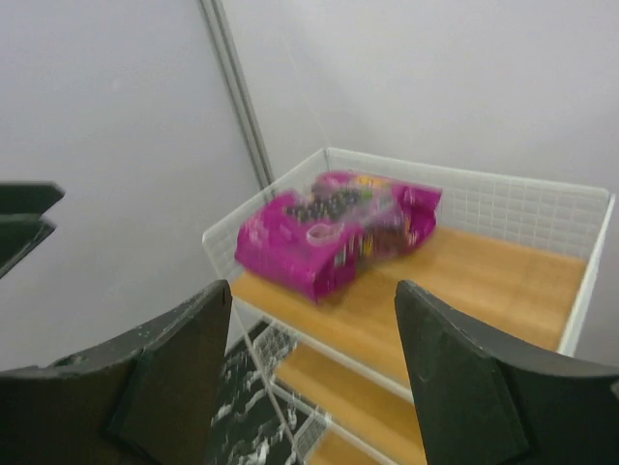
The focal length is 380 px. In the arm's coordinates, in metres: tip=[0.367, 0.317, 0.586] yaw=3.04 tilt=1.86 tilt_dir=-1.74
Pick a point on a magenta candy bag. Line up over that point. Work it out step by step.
Magenta candy bag: at (334, 232)
Where the gripper would land: below the image
Gap right in the image ≈ 0.003 m
Gap up in the image ≈ 0.168 m
Image right, in the arm's axes = (cos(yaw), sin(yaw)) = (cos(3.04), sin(3.04)) = (-0.995, 0.101)
Image up, in the arm's axes = (-sin(yaw), cos(yaw)) = (-0.101, -0.995)
Move = gap right × image right + gap up × image up = 0.003 × (-0.995, 0.101) + 0.168 × (-0.101, -0.995) = (-0.020, -0.167) m
New position = tip + move = (0.367, 0.317) + (-0.020, -0.167) = (0.347, 0.150) m
Distance to move = √((-0.020)² + (-0.167)²) = 0.168 m
Lined up to begin with (within 0.02 m)? 0.168 ≥ 0.02, so no
